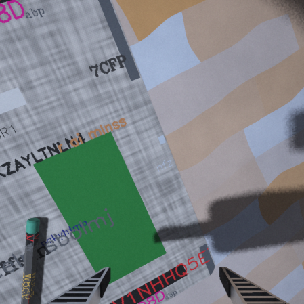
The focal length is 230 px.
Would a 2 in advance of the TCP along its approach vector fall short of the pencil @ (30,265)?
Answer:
Nope
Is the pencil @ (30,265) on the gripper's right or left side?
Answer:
left
